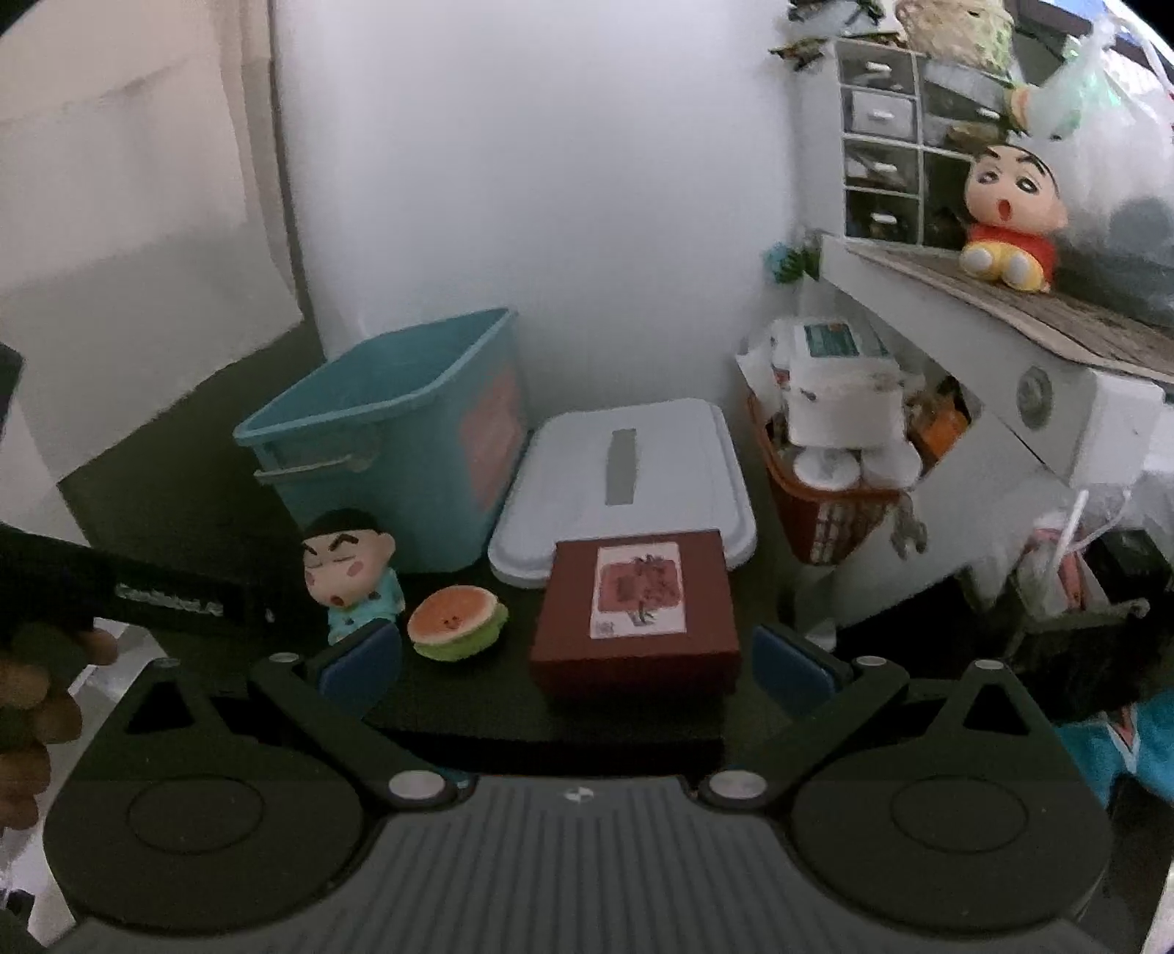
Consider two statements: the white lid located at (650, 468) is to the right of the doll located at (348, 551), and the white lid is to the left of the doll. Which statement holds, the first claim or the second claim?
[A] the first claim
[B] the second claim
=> [A]
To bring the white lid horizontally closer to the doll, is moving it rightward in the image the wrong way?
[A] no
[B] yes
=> [B]
